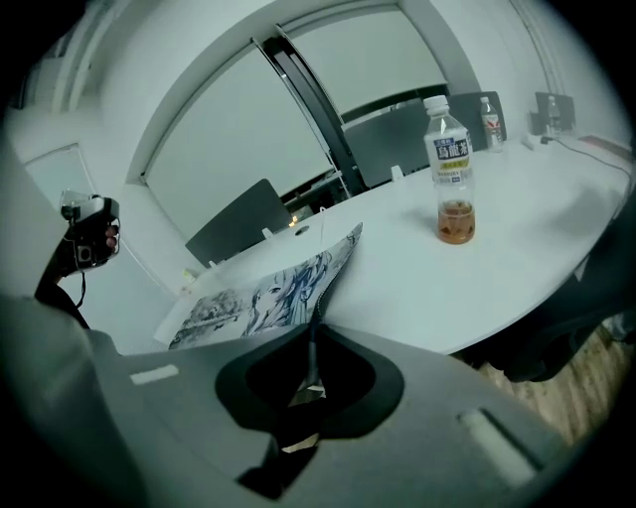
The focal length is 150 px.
1. Which one is more in the foreground, the point at (254, 210) or the point at (367, 160)?
point at (367, 160)
2. Which one is more in the foreground, the point at (297, 120) or the point at (223, 222)?
point at (297, 120)
3. how far away is the point at (223, 222) from the point at (230, 160)
[centimetres] Just the number.
31.6
4. depth of the point at (230, 160)
[centimetres] Just the number.
61.0
